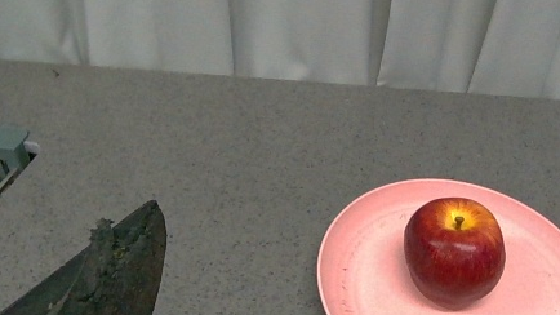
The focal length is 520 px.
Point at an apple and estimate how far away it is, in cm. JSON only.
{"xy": [454, 248], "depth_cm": 37.6}
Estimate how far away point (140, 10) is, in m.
0.683
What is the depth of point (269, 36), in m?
0.696
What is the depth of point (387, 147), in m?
0.602
